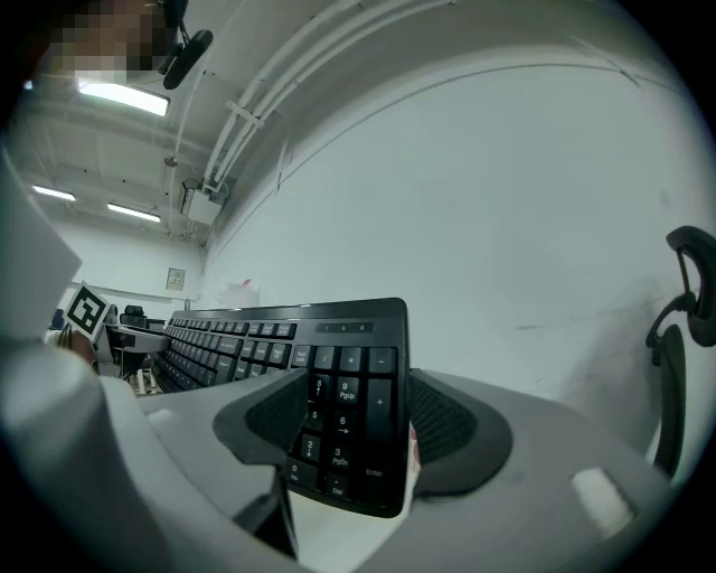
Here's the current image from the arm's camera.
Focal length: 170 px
[INFO] the point at (477, 344) range from camera: 36.5 cm.
[INFO] nearer of the point at (200, 303) and the point at (393, 137): The point at (393, 137).
[INFO] the point at (288, 155) depth estimate: 133.1 cm.
[INFO] farther one between the point at (429, 281) and the point at (264, 294): The point at (264, 294).
[INFO] viewer distance to the point at (476, 263): 39.6 cm.
[INFO] the point at (288, 155) distance from the point at (393, 137): 124.1 cm.
